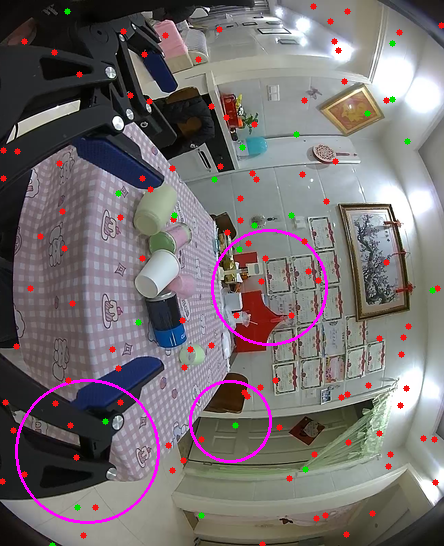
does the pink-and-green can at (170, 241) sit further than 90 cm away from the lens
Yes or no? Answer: No
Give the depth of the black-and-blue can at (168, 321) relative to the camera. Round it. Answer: About 40 cm
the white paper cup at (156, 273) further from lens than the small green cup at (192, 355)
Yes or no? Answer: No
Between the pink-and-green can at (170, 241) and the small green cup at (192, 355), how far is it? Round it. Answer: About 30 cm
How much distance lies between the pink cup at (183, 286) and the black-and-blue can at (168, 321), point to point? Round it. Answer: About 12 cm
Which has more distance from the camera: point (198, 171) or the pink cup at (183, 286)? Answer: Point (198, 171)
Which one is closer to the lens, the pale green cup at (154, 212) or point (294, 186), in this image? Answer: The pale green cup at (154, 212)
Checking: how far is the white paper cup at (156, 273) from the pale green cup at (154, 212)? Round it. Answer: About 12 cm
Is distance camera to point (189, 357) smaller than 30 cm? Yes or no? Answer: No
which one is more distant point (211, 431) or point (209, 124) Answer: Point (211, 431)
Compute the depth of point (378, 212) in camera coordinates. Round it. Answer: About 143 cm
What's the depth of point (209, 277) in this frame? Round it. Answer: About 94 cm
